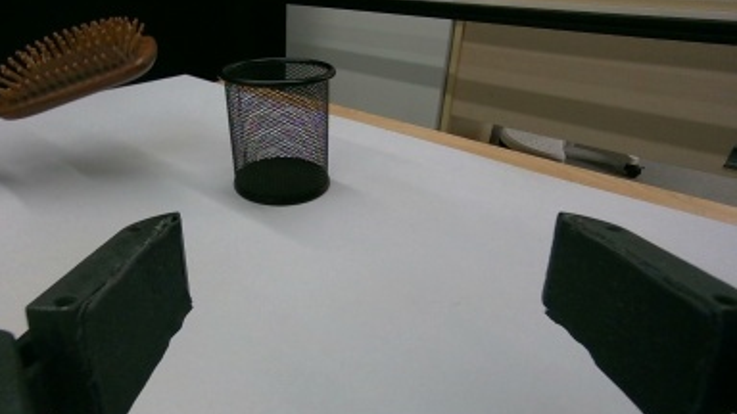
Which of the cup at x=277, y=87 and the hairbrush is at the greater distance from the camera?
[A] the hairbrush [B] the cup
A

Could you tell me whether the cup at x=277, y=87 would fit into a gap 14cm wide?
[A] No [B] Yes
B

Checking: how far is the cup at x=277, y=87 from the hairbrush at x=96, y=56?
[A] 16cm [B] 35cm
A

